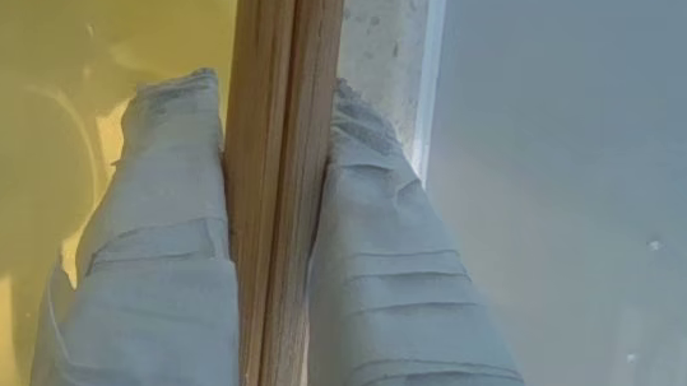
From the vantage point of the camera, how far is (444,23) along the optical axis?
25.4cm

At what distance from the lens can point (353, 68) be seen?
245 millimetres

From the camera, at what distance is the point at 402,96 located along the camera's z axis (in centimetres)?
24.8

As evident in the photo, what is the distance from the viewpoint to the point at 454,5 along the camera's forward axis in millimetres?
253
